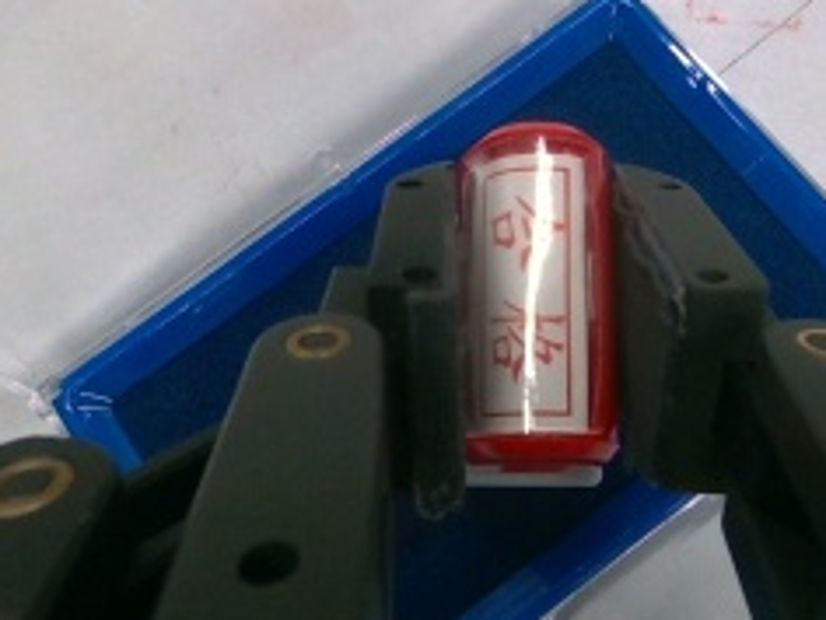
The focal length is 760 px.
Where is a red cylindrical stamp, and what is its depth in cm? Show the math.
Location: (533, 173)
Edge pixels: (533, 123), (540, 474)
Apparent size = sqrt((540 - 533)**2 + (474 - 123)**2) = 351 px
Physical size ~ 4.9 cm
Depth = focal length * physical size / apparent size = 760 * 4.9 / 351 = 10.6 cm
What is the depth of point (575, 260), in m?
0.104
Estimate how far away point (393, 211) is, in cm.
10.2
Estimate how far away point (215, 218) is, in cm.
16.0
